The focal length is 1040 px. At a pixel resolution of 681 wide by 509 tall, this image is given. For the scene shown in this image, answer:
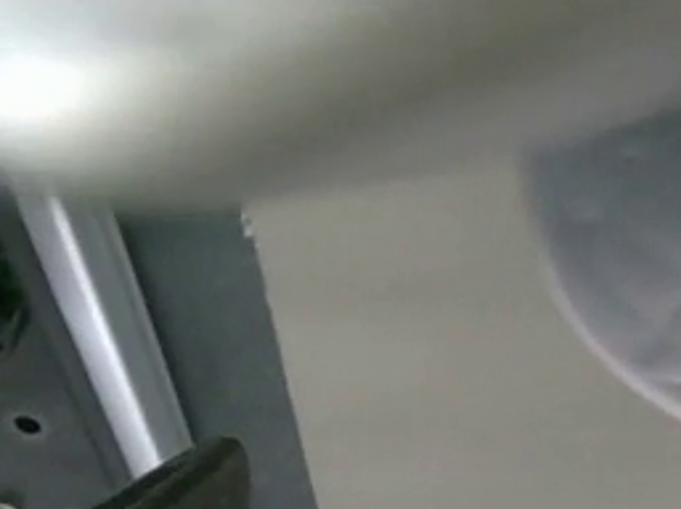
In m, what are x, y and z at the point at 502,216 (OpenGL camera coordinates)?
(0.035, 0.008, -0.222)

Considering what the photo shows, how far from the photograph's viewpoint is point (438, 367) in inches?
10.07

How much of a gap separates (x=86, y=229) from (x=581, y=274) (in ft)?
0.562

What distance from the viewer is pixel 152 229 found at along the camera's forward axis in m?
0.259

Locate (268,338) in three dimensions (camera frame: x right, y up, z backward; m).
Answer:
(-0.017, -0.021, -0.268)

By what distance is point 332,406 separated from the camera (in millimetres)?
272

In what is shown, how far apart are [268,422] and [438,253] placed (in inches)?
3.32

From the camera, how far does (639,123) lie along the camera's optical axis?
0.292 ft

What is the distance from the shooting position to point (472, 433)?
26.9 cm

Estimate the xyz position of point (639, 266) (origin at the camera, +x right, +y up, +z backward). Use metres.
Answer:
(0.029, -0.001, -0.099)

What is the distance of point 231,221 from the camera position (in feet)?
0.807

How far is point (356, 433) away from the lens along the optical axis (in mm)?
277

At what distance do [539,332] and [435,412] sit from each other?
0.039m

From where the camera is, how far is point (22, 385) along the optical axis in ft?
0.909

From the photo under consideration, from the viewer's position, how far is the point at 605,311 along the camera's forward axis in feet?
0.340
